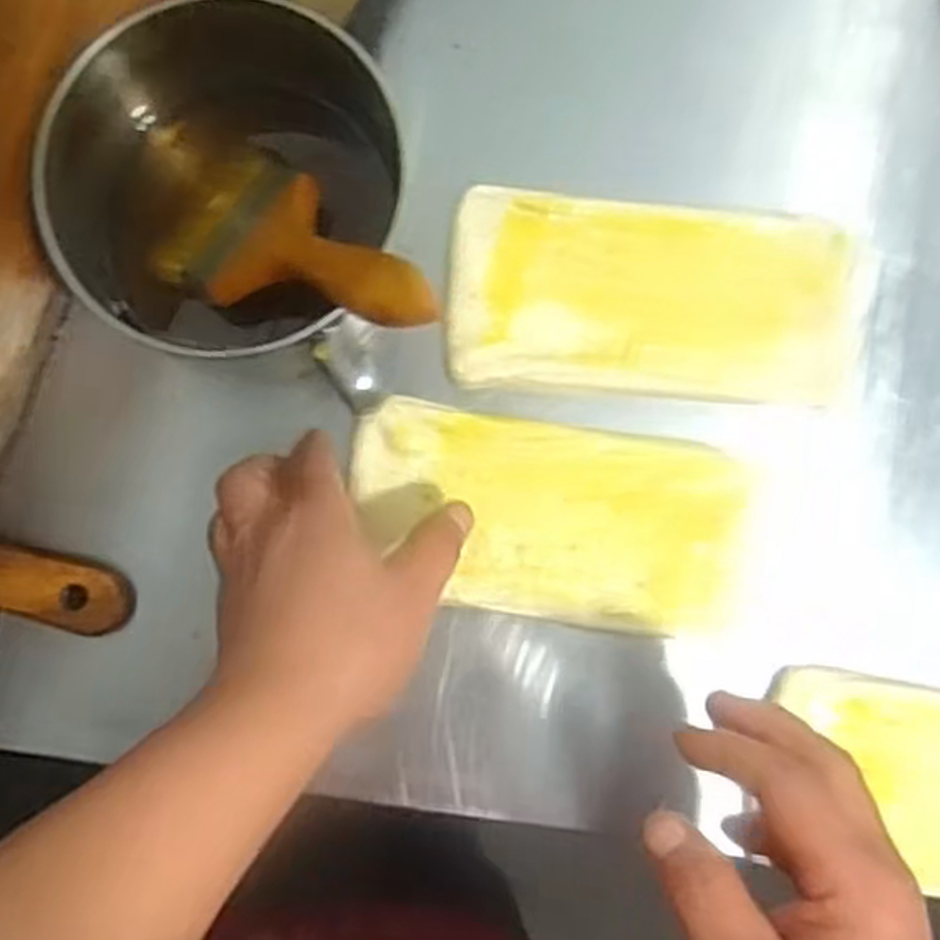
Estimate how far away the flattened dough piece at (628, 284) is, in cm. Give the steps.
Opposite edges: (445, 286), (859, 308)
True size across the line of sight ≈ 18.8 cm
Apparent size = √((859 - 445)² + (308 - 286)²) = 415 px
Focal length ≈ 1120 px
Distance from the camera = focal length · true size / apparent size = 1120 · 18.8 / 415 = 50.7 cm
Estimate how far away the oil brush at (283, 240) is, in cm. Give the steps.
Opposite edges: (175, 220), (438, 316)
True size across the line of sight ≈ 11.0 cm
Apparent size = √((438 - 175)² + (316 - 220)²) = 280 px
Distance from the camera = focal length · true size / apparent size = 1120 · 11.0 / 280 = 44.0 cm
